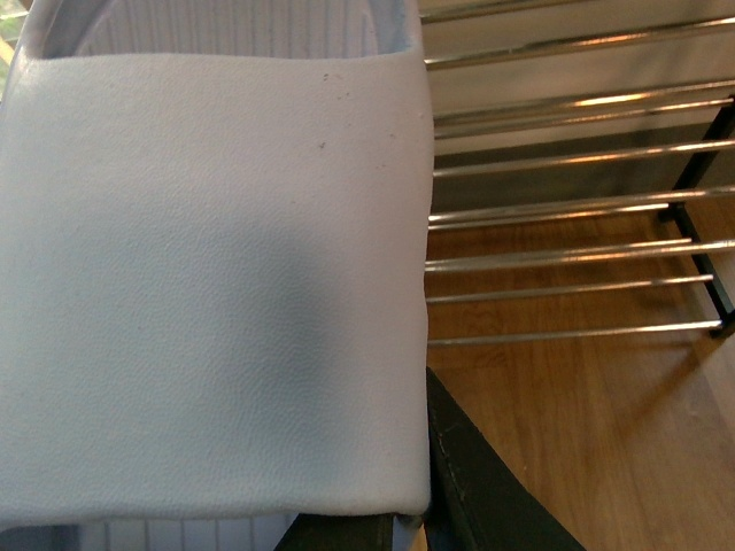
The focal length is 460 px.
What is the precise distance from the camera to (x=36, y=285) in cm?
6.6

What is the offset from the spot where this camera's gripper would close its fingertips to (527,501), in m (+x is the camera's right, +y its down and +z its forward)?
(0.014, 0.008, -0.037)

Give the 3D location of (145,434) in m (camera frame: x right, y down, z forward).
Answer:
(-0.030, 0.021, 0.061)

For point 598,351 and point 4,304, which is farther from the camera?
point 598,351

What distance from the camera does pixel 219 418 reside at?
62mm

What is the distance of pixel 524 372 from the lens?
53.9cm

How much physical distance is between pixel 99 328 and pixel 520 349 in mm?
543

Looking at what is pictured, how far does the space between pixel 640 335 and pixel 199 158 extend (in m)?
0.593

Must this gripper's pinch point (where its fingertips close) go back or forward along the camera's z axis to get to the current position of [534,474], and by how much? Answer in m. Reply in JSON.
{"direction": "forward", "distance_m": 0.383}

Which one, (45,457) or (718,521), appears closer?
(45,457)

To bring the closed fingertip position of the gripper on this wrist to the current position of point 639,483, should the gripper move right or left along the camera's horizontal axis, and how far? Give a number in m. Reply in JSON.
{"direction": "right", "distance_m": 0.271}

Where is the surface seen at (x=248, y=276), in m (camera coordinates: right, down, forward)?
(-0.017, -0.001, 0.067)

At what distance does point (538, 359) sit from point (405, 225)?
1.699 feet

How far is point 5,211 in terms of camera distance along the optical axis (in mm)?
69

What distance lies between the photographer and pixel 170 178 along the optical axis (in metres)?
0.070

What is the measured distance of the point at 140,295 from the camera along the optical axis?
65mm

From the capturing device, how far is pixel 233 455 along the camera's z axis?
0.061 m

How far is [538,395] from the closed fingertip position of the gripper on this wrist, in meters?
0.476

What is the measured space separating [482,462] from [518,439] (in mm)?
483

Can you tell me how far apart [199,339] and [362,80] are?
51 mm

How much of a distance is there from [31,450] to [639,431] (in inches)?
22.25

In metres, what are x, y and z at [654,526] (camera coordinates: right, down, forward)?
(0.280, 0.241, 0.444)

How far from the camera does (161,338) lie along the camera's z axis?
64 mm

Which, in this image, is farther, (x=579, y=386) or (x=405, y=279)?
(x=579, y=386)

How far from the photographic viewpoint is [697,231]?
0.583m
